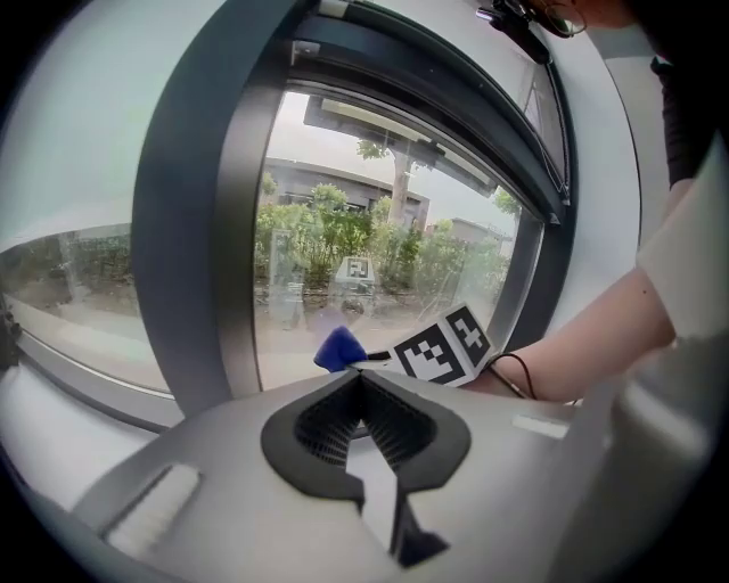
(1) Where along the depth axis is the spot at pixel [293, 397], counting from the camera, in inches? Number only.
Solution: 2.7
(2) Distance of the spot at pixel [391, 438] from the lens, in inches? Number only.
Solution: 3.0
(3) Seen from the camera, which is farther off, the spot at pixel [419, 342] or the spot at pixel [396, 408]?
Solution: spot at pixel [419, 342]
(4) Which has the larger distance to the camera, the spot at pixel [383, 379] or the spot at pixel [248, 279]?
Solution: spot at pixel [248, 279]
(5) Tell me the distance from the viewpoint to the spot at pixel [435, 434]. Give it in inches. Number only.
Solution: 1.9
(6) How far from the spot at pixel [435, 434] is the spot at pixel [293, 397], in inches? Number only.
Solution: 2.4
